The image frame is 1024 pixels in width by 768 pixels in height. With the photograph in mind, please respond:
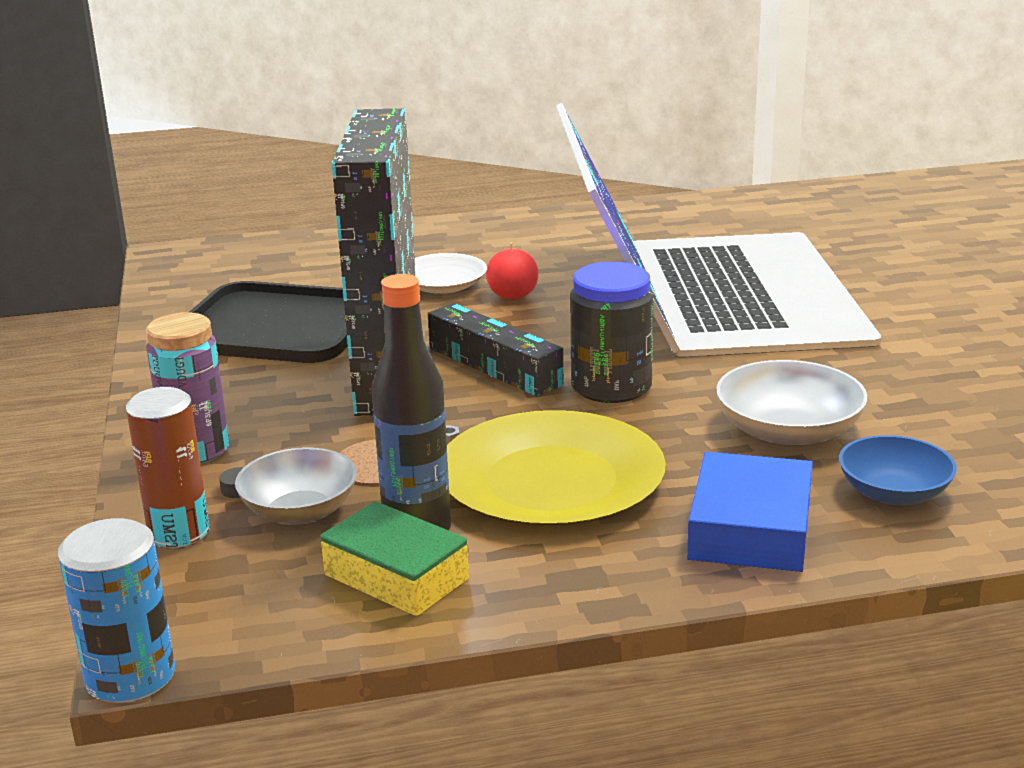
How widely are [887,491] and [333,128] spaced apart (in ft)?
14.261

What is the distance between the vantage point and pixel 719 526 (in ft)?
3.717

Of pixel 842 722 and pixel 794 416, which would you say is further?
pixel 842 722

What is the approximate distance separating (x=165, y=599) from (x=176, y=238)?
3.436 m

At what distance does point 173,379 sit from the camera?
1279 mm

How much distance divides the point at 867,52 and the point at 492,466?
3.327 metres

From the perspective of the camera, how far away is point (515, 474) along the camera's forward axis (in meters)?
1.283

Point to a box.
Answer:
(496,349)

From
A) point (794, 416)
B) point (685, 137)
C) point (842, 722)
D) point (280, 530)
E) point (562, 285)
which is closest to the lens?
point (280, 530)

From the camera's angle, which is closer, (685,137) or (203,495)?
(203,495)

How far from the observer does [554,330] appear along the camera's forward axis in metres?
1.585

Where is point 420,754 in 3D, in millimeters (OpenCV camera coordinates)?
(-146, 591, 2205)

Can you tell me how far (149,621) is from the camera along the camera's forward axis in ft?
3.247

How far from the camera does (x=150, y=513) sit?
46.35 inches

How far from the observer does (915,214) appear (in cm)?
190.1

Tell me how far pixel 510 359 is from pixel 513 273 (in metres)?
0.216

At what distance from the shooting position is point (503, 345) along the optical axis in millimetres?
1448

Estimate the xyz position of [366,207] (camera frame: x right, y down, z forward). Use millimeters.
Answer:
(-138, -167, 1309)
